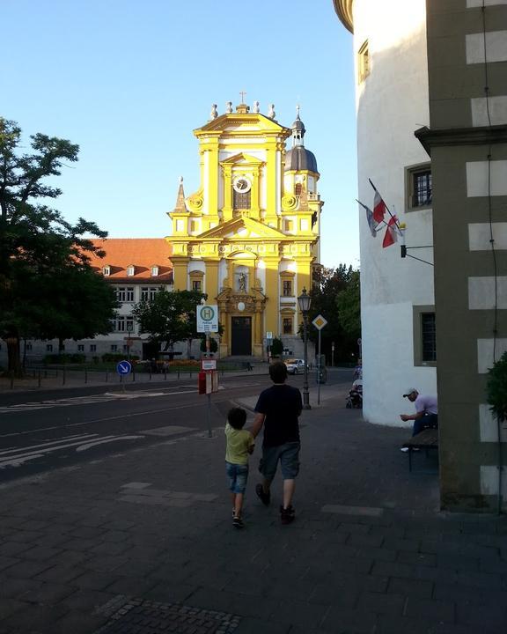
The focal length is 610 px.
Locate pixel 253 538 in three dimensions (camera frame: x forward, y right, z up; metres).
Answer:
(6.05, 0.00, -2.21)

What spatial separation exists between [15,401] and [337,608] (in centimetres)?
2189

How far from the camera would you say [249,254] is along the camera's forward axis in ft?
228

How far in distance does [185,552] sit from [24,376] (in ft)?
116

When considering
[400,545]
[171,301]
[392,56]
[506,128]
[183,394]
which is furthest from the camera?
[171,301]

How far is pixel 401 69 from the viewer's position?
1438 cm

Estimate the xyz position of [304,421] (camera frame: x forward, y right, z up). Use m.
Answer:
(16.56, 1.38, -2.85)

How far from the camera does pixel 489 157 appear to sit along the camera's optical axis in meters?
7.14

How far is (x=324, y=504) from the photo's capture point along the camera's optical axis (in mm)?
7348

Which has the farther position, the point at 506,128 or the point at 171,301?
the point at 171,301

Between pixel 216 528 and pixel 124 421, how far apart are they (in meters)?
11.4

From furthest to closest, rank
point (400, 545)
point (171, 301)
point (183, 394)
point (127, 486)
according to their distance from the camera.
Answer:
point (171, 301), point (183, 394), point (127, 486), point (400, 545)

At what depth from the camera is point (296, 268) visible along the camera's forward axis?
6975 centimetres

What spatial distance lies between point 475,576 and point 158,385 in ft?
106

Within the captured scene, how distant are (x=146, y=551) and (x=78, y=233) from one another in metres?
31.0

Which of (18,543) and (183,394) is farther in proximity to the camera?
(183,394)

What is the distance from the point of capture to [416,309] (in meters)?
13.8

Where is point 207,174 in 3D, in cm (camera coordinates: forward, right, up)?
(6969, -532, 1636)

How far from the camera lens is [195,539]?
19.6ft

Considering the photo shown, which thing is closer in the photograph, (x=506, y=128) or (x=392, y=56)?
(x=506, y=128)

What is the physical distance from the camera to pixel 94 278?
120 ft

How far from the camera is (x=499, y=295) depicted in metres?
6.98

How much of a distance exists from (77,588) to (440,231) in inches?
210
